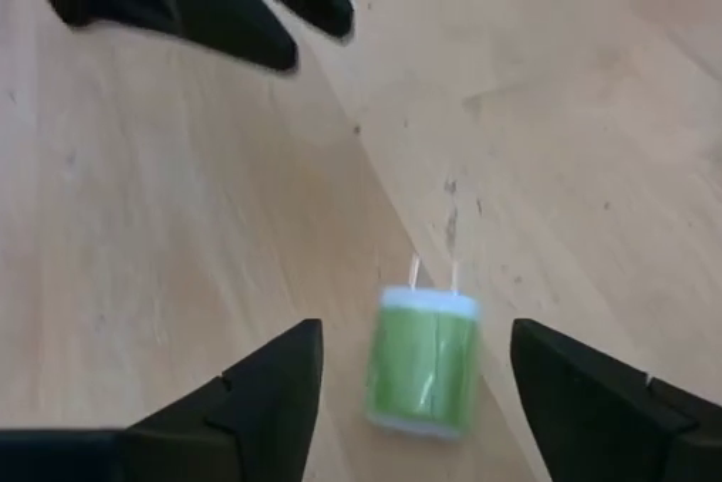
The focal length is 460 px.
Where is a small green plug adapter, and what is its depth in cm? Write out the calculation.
Pixel: (422, 360)
Edges: (372, 340), (477, 353)
Size in the image = √((477 - 372)² + (353 - 340)²) = 106 px
Real size ≈ 2.8 cm
Depth = focal length × real size / size in the image = 460 × 2.8 / 106 = 12.2 cm
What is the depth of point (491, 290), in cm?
15.5
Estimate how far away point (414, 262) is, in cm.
16.4
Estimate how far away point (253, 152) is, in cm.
20.1
